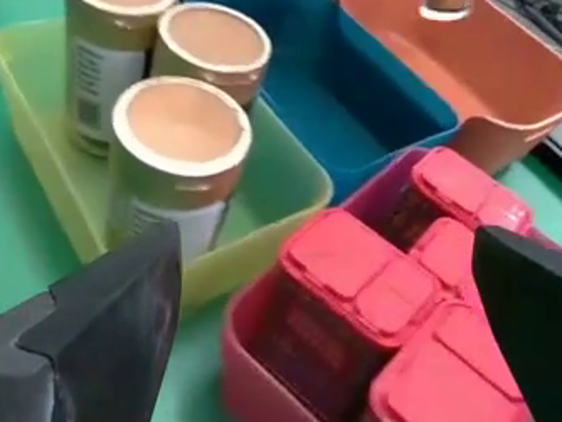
Do we move right or left to line up with the orange tray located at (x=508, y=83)?
a) left b) right
Answer:
b)
How far must you still advance to be level with the orange tray?
a) 38.3 cm b) 57.7 cm
Answer:
a)
